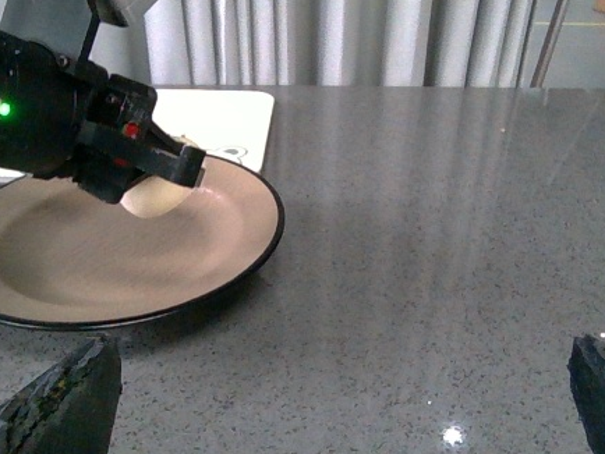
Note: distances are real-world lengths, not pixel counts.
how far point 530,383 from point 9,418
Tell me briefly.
Around 297mm.
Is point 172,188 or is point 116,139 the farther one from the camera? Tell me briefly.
That's point 172,188.
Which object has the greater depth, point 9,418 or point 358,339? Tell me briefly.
point 358,339
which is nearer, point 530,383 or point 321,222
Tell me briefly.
That's point 530,383.
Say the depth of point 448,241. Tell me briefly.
439mm.
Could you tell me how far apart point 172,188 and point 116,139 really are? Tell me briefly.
About 54mm, straight-line.
